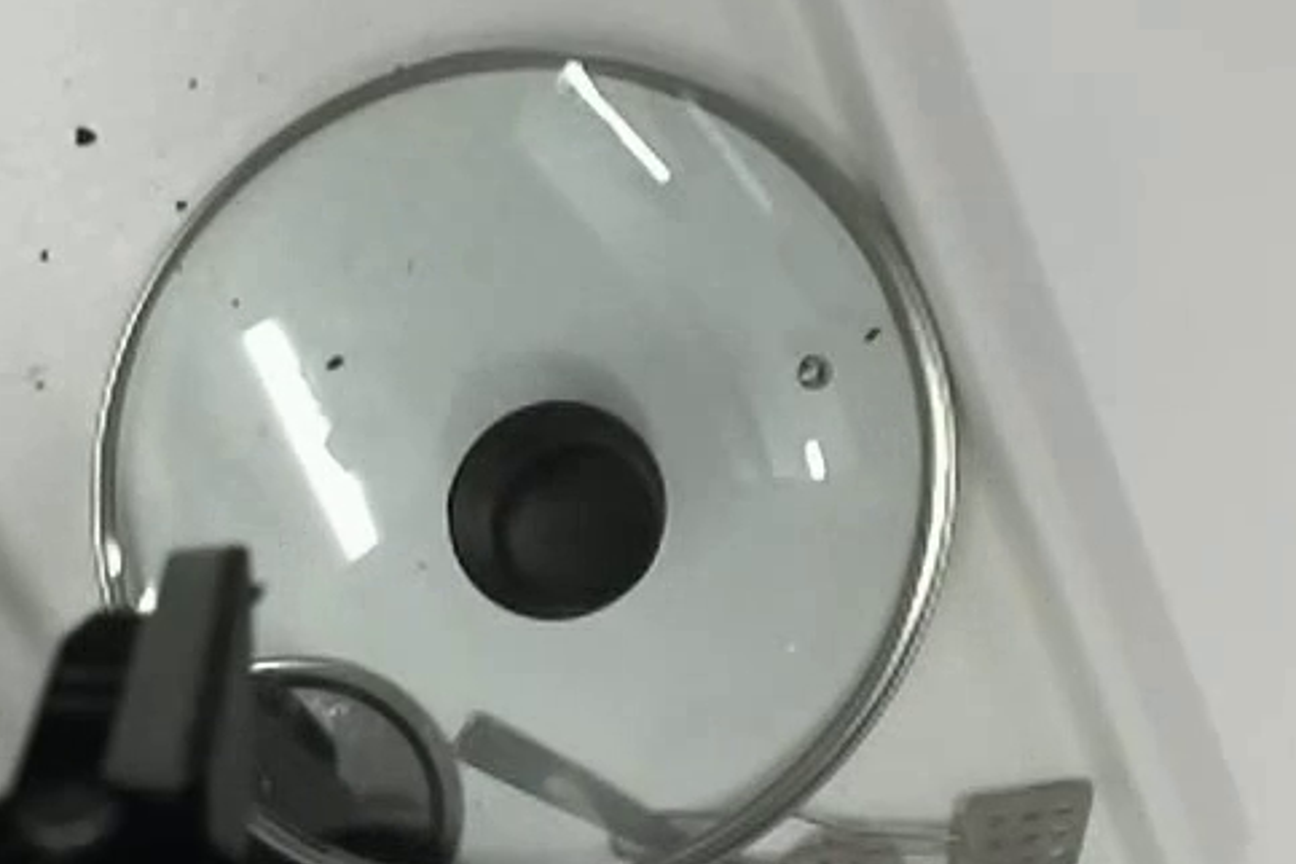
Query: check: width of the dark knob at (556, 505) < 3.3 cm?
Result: no
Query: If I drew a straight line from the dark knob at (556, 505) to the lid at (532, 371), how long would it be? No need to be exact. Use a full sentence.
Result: As the crow flies, the dark knob at (556, 505) to the lid at (532, 371) is 6 cm.
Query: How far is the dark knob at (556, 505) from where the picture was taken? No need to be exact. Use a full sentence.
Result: The dark knob at (556, 505) lies at roughly 52 cm from the camera.
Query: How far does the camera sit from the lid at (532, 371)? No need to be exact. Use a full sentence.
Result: The lid at (532, 371) is at a depth of 57 cm.
